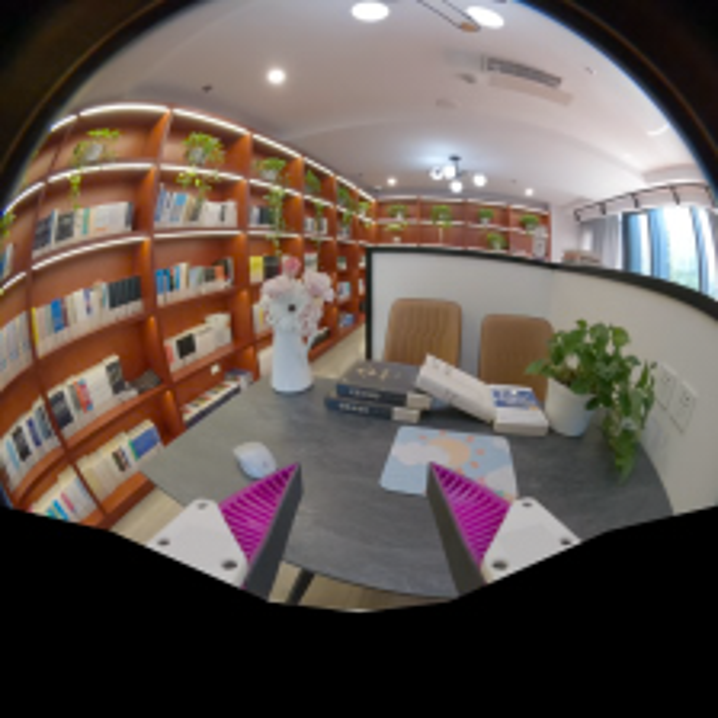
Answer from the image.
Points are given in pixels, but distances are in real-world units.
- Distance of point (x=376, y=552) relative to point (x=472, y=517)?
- 31 cm
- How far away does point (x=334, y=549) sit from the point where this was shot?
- 33 cm
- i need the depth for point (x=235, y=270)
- 190 cm
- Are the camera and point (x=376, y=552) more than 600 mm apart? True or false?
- false
